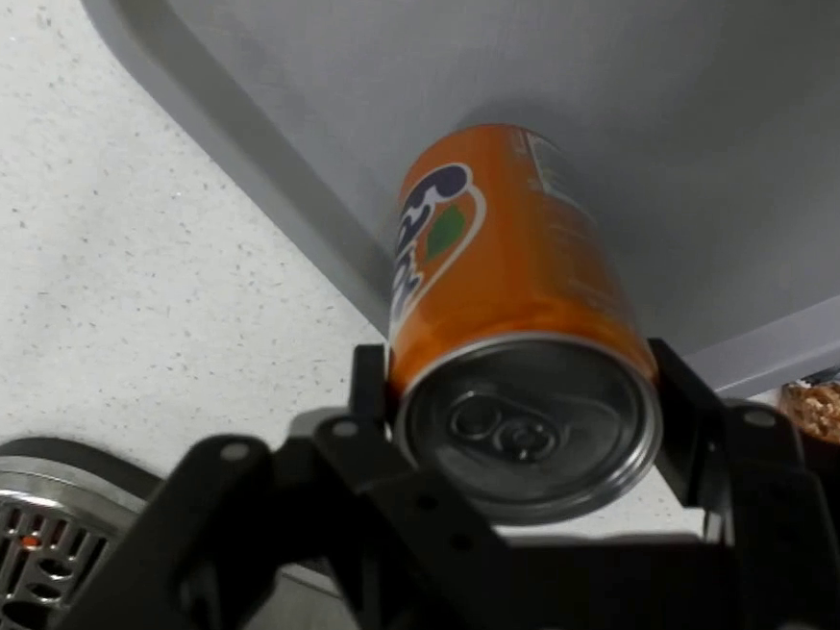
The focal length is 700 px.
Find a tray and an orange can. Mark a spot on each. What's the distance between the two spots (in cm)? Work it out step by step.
Tray: pixel (760, 98), depth ≈ 23.0 cm
Orange can: pixel (521, 374), depth ≈ 14.4 cm
Gap across the image ≈ 12.6 cm
Depth gap = 23.0 − 14.4 = 8.6 cm
Straight-line distance = √(gap across the image² + depth gap²) = √(12.6² + 8.6²) = 15.3 cm
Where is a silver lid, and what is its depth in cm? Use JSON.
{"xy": [530, 417], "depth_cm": 14.9}
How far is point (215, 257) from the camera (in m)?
0.297
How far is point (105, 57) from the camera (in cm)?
24.6
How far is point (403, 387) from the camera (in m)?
0.145
